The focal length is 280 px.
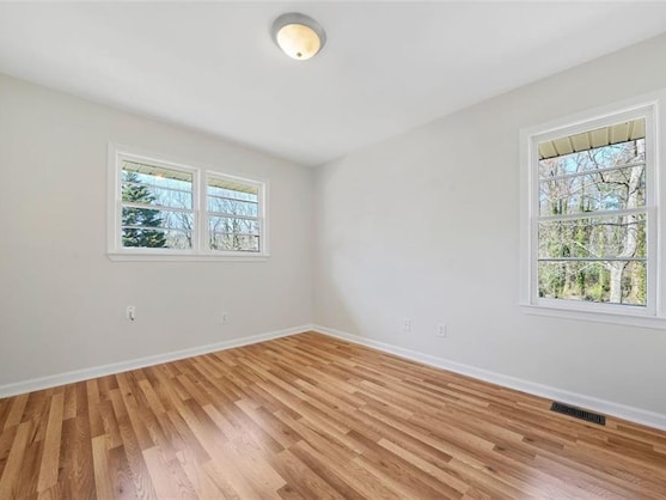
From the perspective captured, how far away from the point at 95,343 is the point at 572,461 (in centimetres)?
389

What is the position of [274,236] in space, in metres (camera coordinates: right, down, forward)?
(-0.85, -0.21, 4.29)

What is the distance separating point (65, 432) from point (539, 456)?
2.98 meters

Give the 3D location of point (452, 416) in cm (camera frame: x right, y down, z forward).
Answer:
(87, 121, 202)

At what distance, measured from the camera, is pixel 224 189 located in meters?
3.89

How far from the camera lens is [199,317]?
11.5ft

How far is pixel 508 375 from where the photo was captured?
2463 millimetres

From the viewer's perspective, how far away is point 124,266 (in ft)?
10.0

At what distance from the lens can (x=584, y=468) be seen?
150cm

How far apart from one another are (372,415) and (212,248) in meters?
2.77

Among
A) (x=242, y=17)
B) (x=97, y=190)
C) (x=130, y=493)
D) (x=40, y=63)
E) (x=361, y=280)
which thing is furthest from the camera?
(x=361, y=280)

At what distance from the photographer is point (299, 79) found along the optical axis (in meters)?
2.43

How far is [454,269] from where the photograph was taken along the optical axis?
2.88m

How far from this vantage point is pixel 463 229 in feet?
9.24

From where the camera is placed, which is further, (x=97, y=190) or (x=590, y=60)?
(x=97, y=190)

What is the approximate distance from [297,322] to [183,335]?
5.28ft

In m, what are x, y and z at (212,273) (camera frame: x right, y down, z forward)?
(-1.50, 0.29, 3.67)

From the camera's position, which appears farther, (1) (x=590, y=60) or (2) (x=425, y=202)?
(2) (x=425, y=202)

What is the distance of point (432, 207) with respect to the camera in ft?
10.1

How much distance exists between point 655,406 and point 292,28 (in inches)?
137

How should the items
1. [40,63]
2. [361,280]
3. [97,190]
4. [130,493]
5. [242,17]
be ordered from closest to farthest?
[130,493], [242,17], [40,63], [97,190], [361,280]

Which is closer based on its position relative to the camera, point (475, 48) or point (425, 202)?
point (475, 48)

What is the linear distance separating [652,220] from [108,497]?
142 inches
